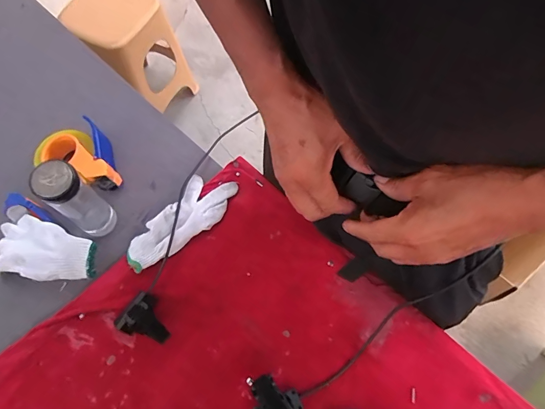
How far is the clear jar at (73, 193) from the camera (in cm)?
61.5
